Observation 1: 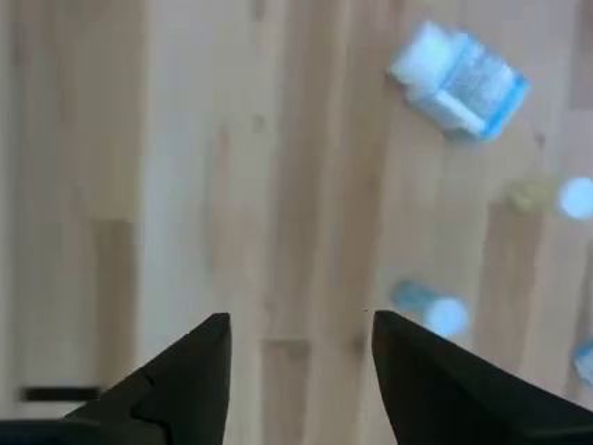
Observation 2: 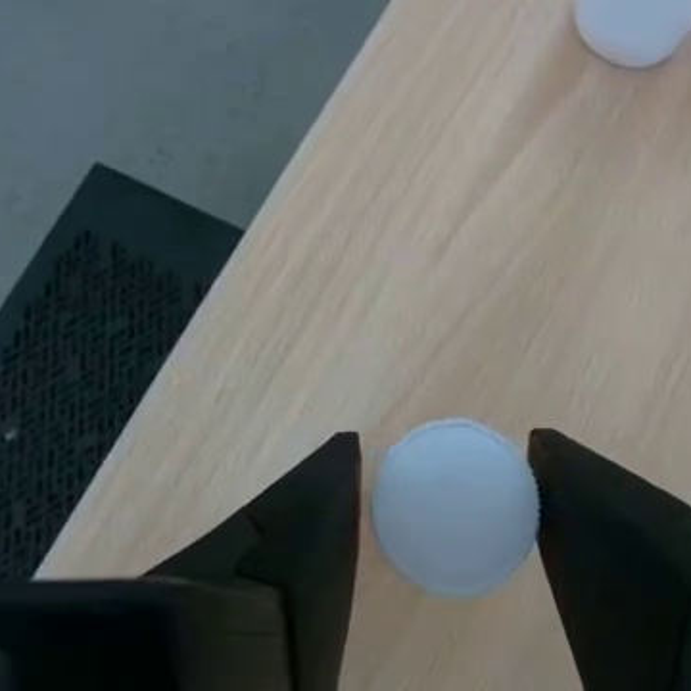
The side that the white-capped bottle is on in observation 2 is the right.
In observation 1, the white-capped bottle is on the right.
